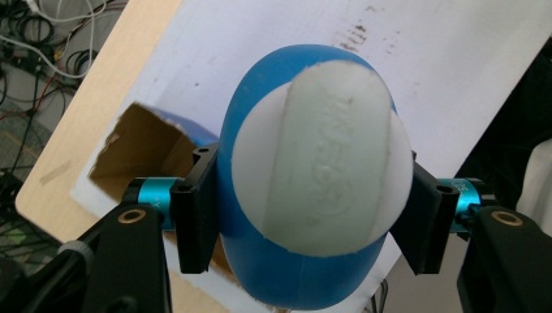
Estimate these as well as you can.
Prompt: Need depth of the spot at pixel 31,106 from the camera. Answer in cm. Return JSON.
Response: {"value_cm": 123.1}

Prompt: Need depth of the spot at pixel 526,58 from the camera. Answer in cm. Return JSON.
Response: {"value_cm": 40.9}

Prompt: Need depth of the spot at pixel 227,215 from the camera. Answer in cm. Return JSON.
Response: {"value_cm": 8.9}

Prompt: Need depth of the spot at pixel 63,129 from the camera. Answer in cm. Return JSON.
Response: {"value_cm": 48.9}

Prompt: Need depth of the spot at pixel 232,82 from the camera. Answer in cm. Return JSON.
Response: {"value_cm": 44.4}

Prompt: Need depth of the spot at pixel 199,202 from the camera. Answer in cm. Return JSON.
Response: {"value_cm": 7.7}

